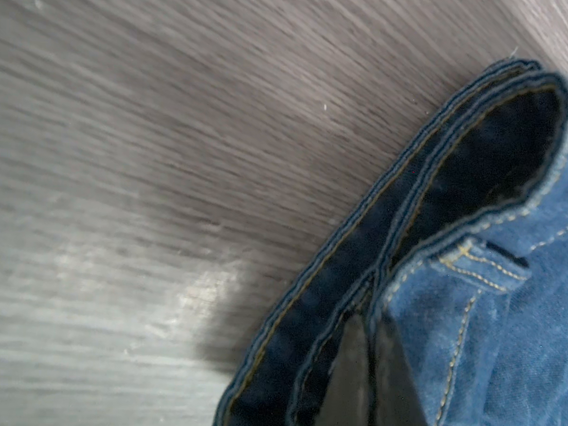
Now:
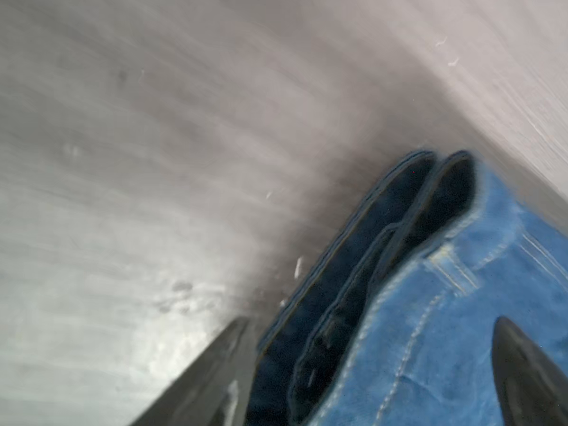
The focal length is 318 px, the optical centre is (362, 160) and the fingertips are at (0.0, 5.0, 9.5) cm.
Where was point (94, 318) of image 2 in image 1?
[92, 262]
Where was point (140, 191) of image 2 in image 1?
[144, 83]
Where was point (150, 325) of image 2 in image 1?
[169, 275]
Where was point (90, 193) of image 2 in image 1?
[67, 77]
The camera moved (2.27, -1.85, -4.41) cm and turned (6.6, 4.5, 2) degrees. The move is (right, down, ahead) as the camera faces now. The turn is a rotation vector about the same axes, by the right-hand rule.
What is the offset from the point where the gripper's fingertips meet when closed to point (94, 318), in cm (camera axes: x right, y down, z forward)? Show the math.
Match in image 1: (92, 262)
Lens distortion: small
With the camera's turn undone = (92, 262) rotated by (-6.6, -4.5, -2) degrees = (35, 325)
Shift in x = 35 - 94 = -59 px
Pixels from centre = 35 - 362 = -327 px
Depth = (focal length · move right - pixels from centre · move ahead) / shift = (318 · 2.27 - (-327) · (-4.41)) / (-59) = (721.86 - 1442.07) / (-59) = -720.21 / (-59) = 12.2 cm
Right of the camera ≈ -10.3 cm
Down from the camera ≈ 5.7 cm
Offset = (right, down, depth) - fingertips = (-10.3, 5.7, 12.2) - (0.0, 5.0, 9.5) = (-10.3, 0.7, 2.7) cm
Is that point where the fingertips would close? no
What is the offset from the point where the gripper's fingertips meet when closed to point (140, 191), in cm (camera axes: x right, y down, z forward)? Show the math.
Match in image 1: (144, 83)
Lens distortion: small
With the camera's turn undone = (144, 83) rotated by (-6.6, -4.5, -2) degrees = (108, 126)
Shift in y = 126 - 191 = -65 px
Pixels from centre = 126 - 160 = -34 px
Depth = (focal length · move down - pixels from centre · move ahead) / shift = (318 · (-1.85) - (-34) · (-4.41)) / (-65) = (-588.3 - 149.94) / (-65) = -738.24 / (-65) = 11.4 cm
Right of the camera = (x - centre x) · depth / focal length = (140 - 362) · 11.4 / 318 = -8.0 cm
Down from the camera = (y - centre y) · depth / focal length = (191 - 160) · 11.4 / 318 = 1.1 cm
Offset = (right, down, depth) - fingertips = (-8.0, 1.1, 11.4) - (0.0, 5.0, 9.5) = (-8.0, -3.9, 1.9) cm
Is that point where the fingertips would close? no
